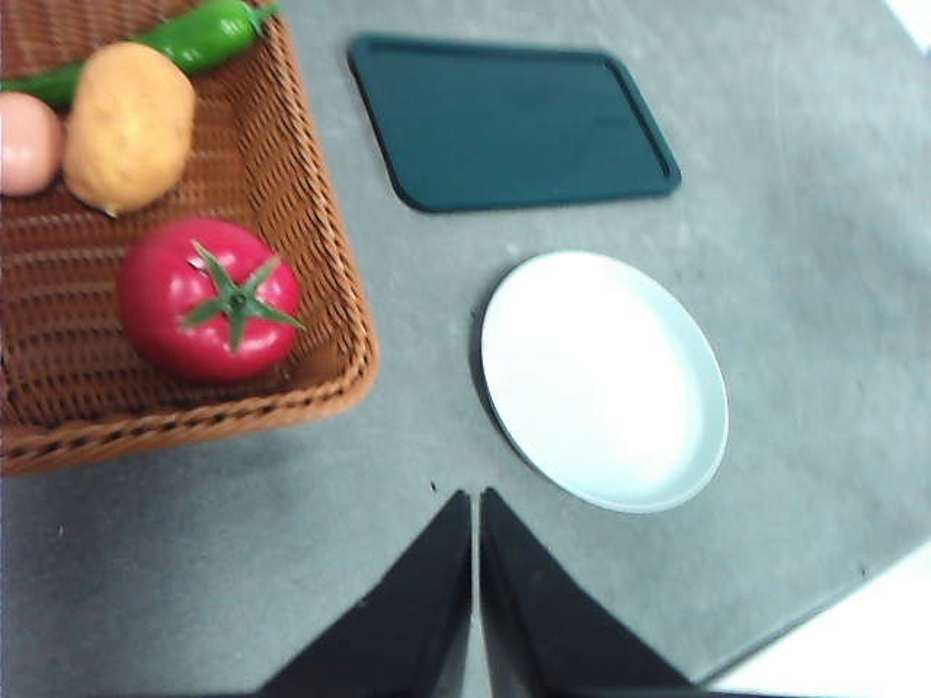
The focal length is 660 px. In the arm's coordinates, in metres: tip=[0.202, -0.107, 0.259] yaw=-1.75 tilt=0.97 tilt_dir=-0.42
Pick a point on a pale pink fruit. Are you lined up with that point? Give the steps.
Pale pink fruit: pixel (28, 143)
Going straight down, the gripper lands at: (307, 674)
Gap right in the picture ≈ -0.176 m
Gap up in the picture ≈ 0.222 m
Picture right, in the arm's axes = (cos(yaw), sin(yaw)) = (cos(-1.75), sin(-1.75)) = (-0.178, -0.984)
Picture up, in the arm's axes = (-sin(yaw), cos(yaw)) = (0.984, -0.178)
Move = gap right × picture right + gap up × picture up = -0.176 × (-0.178, -0.984) + 0.222 × (0.984, -0.178) = (0.250, 0.134) m
Target = tip + move = (0.202, -0.107) + (0.250, 0.134) = (0.452, 0.027) m
Length of the move = √(0.250² + 0.134²) = 0.284 m
Lined up (within 0.02 m)? 0.284 ≥ 0.02, so no
